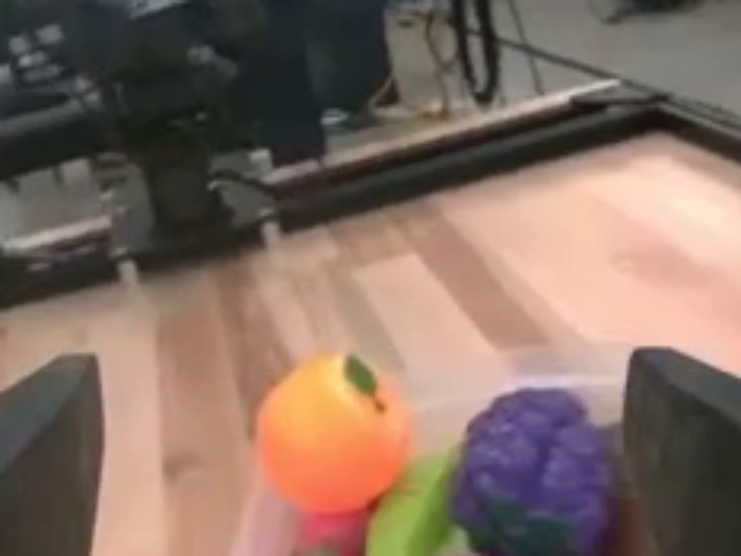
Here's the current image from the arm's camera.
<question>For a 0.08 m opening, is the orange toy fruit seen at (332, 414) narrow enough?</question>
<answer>Yes.</answer>
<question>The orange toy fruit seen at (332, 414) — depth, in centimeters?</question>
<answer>34.9 cm.</answer>
